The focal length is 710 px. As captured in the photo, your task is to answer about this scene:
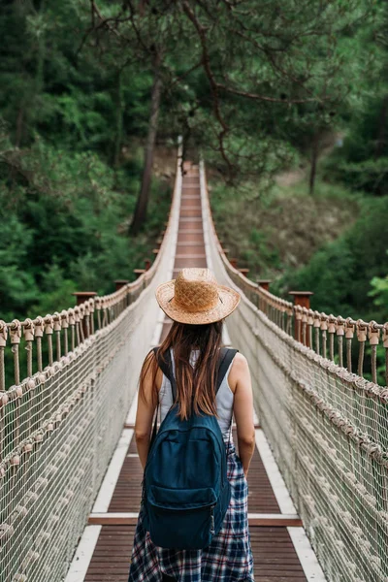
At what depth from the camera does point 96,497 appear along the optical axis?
3848mm

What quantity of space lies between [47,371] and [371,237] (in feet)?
59.7

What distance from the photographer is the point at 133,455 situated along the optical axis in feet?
15.4

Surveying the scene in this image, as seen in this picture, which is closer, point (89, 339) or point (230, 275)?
point (89, 339)

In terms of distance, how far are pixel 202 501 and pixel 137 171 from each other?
2552 centimetres

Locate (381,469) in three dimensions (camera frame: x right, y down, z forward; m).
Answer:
(0.51, 0.49, 1.95)

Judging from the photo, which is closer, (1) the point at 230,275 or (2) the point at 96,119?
(1) the point at 230,275

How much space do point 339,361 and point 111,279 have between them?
16572 mm

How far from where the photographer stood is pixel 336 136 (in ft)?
102

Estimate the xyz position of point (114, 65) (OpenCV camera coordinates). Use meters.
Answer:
(-0.88, -2.51, 7.89)

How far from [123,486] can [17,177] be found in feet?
21.8

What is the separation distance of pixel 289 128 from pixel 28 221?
26.4 feet

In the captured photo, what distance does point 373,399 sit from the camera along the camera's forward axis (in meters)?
2.06

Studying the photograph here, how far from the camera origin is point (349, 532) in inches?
96.4

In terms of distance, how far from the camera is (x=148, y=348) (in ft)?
27.5

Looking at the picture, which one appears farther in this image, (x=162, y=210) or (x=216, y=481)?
(x=162, y=210)

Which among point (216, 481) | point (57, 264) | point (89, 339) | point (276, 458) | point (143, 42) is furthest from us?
point (57, 264)

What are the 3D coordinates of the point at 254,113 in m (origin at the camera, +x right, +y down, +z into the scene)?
(0.70, -2.06, 8.23)

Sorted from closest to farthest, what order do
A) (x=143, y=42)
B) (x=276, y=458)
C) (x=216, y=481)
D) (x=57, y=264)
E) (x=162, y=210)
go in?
(x=216, y=481)
(x=276, y=458)
(x=143, y=42)
(x=57, y=264)
(x=162, y=210)

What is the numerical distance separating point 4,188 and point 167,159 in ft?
63.8

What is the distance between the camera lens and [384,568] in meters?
2.04

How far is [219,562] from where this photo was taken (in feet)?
6.62

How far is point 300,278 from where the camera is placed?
61.6 feet
